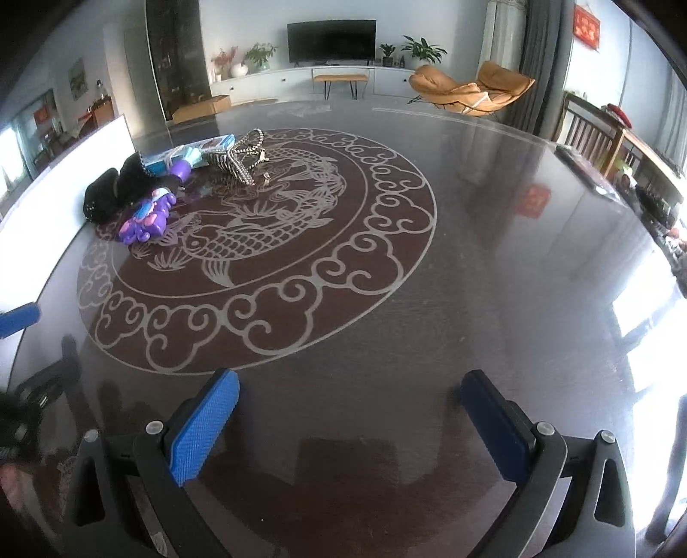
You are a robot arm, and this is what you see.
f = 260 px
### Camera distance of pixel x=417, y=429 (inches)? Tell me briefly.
Seen from the camera, pixel x=417, y=429 lies at a depth of 4.1 in.

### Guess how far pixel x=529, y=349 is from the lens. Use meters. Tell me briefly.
In camera coordinates, pixel x=529, y=349 has a depth of 0.125 m.

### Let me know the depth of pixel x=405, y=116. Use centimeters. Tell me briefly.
Pixel x=405, y=116 appears at a camera distance of 35.4 cm.

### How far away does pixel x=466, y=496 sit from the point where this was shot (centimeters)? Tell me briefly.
From the lens, pixel x=466, y=496 is about 8.3 cm away.

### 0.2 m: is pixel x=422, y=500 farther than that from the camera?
no

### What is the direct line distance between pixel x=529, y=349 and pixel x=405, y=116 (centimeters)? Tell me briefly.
Taking depth into account, pixel x=529, y=349 and pixel x=405, y=116 are 39.7 cm apart.

